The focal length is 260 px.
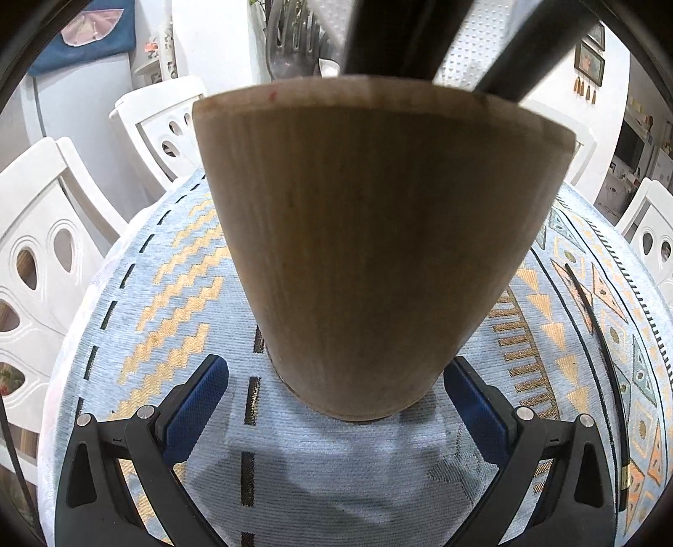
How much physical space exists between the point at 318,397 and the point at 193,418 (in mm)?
50

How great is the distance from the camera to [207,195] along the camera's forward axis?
0.844 feet

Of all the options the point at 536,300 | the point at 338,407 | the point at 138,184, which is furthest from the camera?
the point at 138,184

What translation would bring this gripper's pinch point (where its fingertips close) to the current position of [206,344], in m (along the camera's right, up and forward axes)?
(-0.074, -0.002, 0.004)

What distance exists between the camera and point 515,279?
0.171 meters

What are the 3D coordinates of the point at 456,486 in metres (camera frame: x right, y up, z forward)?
(0.059, -0.098, 0.083)

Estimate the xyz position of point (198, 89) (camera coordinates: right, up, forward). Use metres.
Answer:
(-0.347, 0.494, 0.452)

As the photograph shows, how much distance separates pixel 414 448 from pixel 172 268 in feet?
0.665

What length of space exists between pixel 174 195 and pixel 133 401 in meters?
0.247

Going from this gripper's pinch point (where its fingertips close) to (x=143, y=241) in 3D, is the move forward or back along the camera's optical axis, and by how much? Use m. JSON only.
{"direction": "forward", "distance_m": 0.066}

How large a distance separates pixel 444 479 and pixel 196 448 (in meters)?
0.122

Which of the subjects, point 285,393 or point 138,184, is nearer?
point 285,393

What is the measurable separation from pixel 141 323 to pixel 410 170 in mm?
185

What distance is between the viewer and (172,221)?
0.217 metres

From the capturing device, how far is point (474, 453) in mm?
94

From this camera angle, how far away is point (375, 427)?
0.108 meters

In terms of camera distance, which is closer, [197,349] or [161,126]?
[197,349]

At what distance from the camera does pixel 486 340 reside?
0.453 feet

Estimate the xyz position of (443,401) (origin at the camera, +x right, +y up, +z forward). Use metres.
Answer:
(0.058, -0.062, 0.115)

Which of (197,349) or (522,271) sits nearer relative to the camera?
(197,349)

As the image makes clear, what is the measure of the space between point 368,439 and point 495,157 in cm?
11.9

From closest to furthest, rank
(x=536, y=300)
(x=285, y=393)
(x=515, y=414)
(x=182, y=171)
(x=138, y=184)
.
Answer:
(x=515, y=414), (x=285, y=393), (x=536, y=300), (x=138, y=184), (x=182, y=171)

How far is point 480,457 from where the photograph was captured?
0.092 meters

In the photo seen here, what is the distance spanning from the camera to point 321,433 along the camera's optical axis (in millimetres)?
106

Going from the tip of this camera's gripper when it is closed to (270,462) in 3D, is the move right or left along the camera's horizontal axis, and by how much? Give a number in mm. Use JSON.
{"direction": "left", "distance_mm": 29}

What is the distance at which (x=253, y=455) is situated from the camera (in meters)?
0.096

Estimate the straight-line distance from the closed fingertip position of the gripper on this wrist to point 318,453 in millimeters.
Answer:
55
